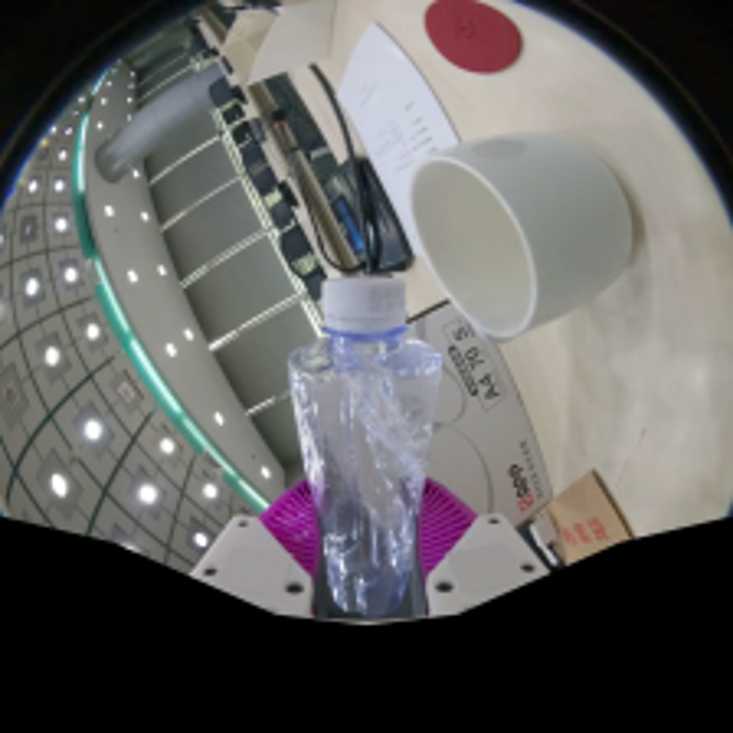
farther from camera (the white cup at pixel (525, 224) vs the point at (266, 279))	the point at (266, 279)
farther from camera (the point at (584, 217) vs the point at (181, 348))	the point at (181, 348)
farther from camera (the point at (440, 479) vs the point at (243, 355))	the point at (243, 355)
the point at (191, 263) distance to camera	4.39 m
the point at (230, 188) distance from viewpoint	4.19 m
